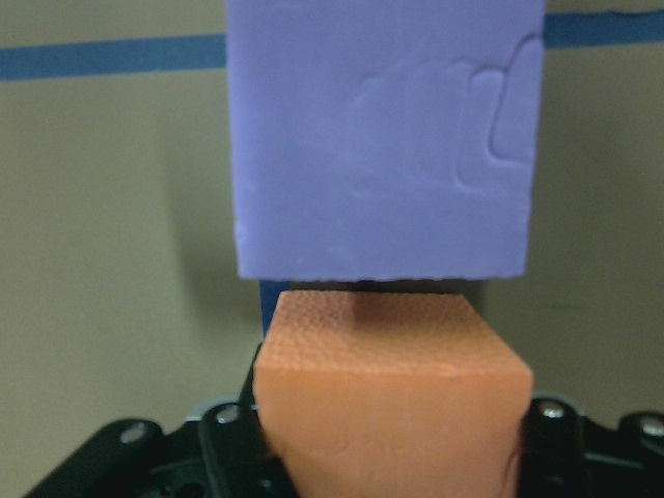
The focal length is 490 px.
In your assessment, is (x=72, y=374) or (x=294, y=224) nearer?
(x=294, y=224)

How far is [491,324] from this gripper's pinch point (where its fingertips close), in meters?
0.04

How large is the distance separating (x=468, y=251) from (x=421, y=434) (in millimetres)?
41

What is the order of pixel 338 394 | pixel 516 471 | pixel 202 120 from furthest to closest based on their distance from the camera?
pixel 202 120
pixel 338 394
pixel 516 471

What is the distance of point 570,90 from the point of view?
14.9 cm

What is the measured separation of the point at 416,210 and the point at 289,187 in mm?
25

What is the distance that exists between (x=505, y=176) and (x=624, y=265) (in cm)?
9.0

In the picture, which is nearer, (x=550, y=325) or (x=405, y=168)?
(x=405, y=168)

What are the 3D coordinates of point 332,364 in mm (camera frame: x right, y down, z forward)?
(-2, 25, 103)

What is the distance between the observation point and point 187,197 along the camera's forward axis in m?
0.16

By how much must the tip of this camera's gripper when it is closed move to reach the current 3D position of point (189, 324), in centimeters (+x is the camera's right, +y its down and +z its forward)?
(-6.4, -1.2, 0.9)

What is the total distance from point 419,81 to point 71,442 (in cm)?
17.7

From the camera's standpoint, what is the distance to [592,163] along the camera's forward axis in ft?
0.50

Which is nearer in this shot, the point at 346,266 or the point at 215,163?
the point at 346,266

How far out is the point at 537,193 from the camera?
0.15m

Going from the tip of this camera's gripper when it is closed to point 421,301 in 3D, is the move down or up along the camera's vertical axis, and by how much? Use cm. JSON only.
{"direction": "up", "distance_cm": 2.2}

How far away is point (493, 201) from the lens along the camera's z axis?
0.312 ft

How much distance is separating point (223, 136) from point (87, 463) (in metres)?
0.10

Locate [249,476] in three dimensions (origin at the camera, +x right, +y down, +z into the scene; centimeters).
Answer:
(-1.5, 3.8, 8.0)

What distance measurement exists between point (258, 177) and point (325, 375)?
0.04 meters

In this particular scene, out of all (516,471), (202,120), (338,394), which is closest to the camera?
(516,471)

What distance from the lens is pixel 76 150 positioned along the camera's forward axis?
0.16 metres

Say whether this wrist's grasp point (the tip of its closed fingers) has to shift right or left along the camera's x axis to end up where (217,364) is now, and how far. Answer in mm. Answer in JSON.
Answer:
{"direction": "left", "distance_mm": 55}

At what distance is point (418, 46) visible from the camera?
0.09m

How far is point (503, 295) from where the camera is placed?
16.1 cm

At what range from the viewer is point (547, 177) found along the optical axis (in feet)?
0.50

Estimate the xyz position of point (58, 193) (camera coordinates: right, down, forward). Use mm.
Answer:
(-94, -18, 161)
